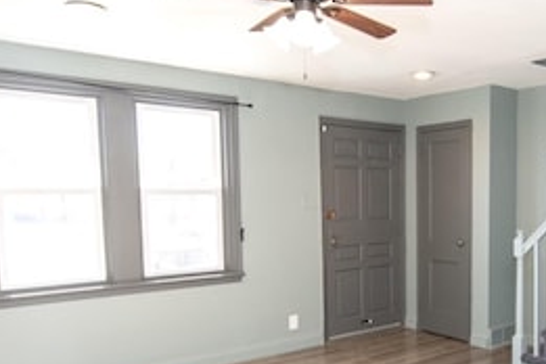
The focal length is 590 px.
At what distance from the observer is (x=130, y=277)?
189 inches

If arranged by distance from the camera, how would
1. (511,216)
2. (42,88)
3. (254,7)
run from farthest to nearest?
(511,216)
(42,88)
(254,7)

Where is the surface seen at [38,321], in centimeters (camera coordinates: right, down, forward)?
(-155, 100, 450)

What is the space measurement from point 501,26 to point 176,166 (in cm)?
278

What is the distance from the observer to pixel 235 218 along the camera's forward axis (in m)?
5.20

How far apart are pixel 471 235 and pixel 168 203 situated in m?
2.72

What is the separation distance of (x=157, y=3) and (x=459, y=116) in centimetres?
316

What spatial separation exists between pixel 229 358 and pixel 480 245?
249 centimetres

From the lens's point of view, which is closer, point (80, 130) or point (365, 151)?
point (80, 130)

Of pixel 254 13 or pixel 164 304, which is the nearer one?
pixel 254 13

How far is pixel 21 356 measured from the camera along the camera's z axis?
174 inches

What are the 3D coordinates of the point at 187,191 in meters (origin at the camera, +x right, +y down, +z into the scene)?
(-0.63, 0.10, 5.07)

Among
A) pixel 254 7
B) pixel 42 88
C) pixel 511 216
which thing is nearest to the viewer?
pixel 254 7

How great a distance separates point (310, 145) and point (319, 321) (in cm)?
165

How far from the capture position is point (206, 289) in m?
5.06

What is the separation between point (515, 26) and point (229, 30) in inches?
66.7

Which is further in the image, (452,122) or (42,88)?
(452,122)

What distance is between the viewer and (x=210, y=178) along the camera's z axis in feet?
17.0

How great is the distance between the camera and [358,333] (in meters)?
5.84

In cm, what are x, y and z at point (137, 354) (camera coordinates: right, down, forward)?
(-100, 135, 477)

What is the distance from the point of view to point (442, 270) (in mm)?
5752

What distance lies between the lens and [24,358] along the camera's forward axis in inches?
174

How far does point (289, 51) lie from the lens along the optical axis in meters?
4.25
